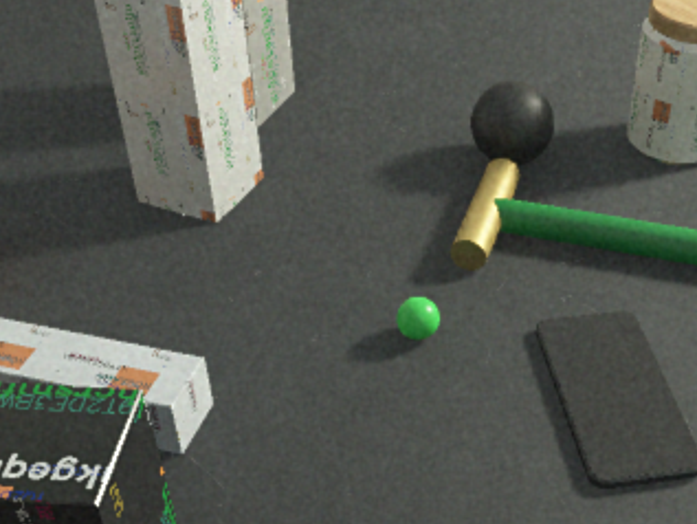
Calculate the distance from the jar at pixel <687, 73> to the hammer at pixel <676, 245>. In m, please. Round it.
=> roughly 0.15 m
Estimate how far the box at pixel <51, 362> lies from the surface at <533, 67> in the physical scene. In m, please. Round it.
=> roughly 0.55 m
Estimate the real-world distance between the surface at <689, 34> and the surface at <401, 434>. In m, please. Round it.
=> roughly 0.39 m
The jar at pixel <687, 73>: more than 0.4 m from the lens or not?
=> yes
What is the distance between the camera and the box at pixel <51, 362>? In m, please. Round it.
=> roughly 0.64 m
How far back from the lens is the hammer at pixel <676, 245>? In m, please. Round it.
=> roughly 0.74 m
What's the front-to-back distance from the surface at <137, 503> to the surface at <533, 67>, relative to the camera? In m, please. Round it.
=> roughly 0.56 m
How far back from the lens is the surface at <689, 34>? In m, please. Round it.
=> roughly 0.78 m
